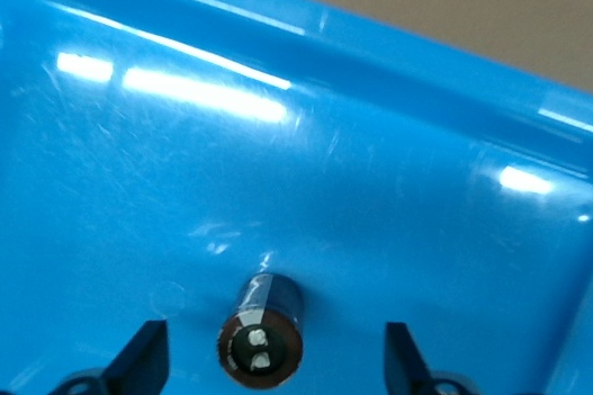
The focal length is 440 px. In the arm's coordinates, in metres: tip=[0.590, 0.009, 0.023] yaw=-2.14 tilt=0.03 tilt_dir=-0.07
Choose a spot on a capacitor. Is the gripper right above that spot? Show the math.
Capacitor: at (262, 332)
Where the gripper would land: (275, 353)
Error right in the image ≈ -0.003 m
Error up in the image ≈ 0.014 m
Image right, in the arm's axes = (cos(yaw), sin(yaw)) = (cos(-2.14), sin(-2.14)) = (-0.539, -0.842)
Image up, in the arm's axes = (-sin(yaw), cos(yaw)) = (0.842, -0.539)
Move = error right × image right + error up × image up = -0.003 × (-0.539, -0.842) + 0.014 × (0.842, -0.539) = (0.013, -0.005) m
Goal = tip + move = (0.590, 0.009) + (0.013, -0.005) = (0.603, 0.004) m
Distance to move = √(0.013² + (-0.005)²) = 0.014 m
Lined up (within 0.02 m)? 0.014 < 0.02, so yes
